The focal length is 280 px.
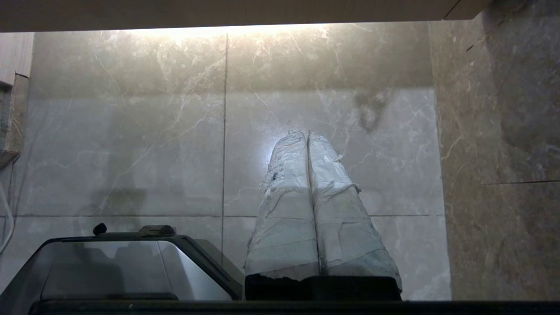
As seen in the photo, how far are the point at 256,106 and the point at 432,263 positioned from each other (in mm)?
588

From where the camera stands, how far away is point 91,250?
47.6 cm

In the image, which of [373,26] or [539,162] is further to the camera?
[373,26]

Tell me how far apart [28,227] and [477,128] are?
3.582ft

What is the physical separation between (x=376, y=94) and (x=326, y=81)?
0.451 feet

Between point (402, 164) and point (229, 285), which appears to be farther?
point (402, 164)

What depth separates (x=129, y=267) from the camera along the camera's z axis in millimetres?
471

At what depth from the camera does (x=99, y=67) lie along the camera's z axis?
2.567 feet

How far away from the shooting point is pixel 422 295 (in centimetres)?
67.4

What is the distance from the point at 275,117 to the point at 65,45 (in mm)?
637

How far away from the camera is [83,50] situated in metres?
0.791

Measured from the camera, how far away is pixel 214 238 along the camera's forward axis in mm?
708

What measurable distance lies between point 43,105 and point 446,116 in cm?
105.9

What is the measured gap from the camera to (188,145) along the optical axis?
742mm

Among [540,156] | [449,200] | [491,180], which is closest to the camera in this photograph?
[540,156]

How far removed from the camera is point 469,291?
0.607 metres

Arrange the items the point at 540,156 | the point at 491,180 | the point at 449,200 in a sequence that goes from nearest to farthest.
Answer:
1. the point at 540,156
2. the point at 491,180
3. the point at 449,200

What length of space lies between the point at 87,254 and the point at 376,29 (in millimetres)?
834

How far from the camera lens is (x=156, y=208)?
72.3 centimetres

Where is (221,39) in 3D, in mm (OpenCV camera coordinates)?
(-164, -330, 781)

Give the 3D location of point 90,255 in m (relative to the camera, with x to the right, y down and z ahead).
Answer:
(-0.322, 0.164, 0.475)

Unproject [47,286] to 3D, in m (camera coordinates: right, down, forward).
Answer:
(-0.396, 0.216, 0.474)
